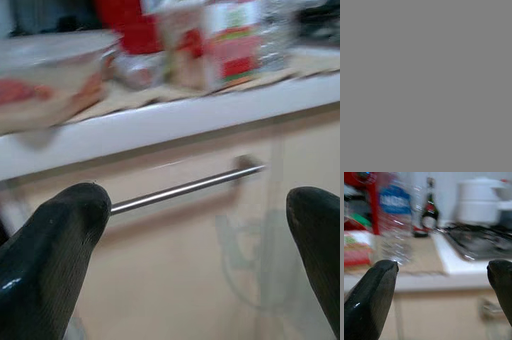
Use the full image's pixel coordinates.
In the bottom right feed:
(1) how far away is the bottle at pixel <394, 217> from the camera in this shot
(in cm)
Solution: around 28.8 centimeters
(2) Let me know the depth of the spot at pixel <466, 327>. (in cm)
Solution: around 37.3 centimeters
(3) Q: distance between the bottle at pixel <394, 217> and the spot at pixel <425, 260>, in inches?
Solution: around 4.6 inches
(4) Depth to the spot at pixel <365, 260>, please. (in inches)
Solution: around 11.5 inches
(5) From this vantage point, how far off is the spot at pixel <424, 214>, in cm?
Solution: around 70.0 centimeters
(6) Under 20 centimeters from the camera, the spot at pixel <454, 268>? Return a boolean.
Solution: false
